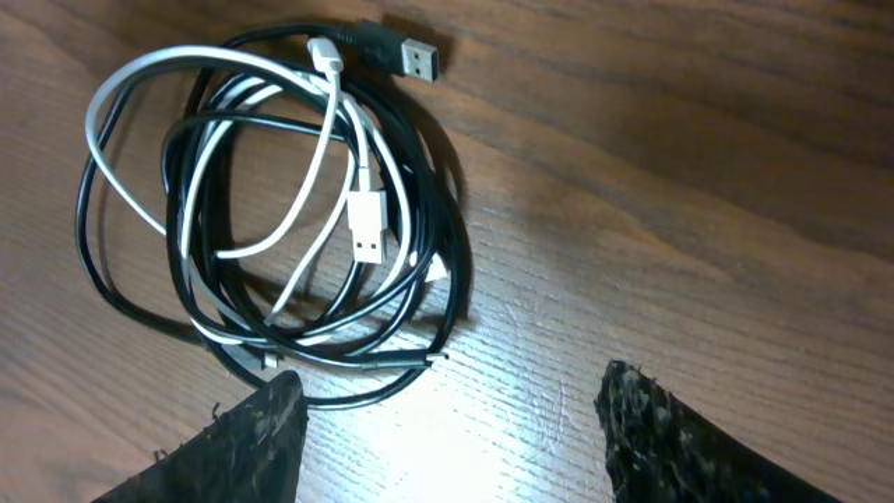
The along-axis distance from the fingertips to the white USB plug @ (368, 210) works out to 0.080 m.
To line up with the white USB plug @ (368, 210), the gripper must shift left.
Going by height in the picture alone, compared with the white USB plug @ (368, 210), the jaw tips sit lower.
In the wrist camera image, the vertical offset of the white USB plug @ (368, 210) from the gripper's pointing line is 0.017 m up.
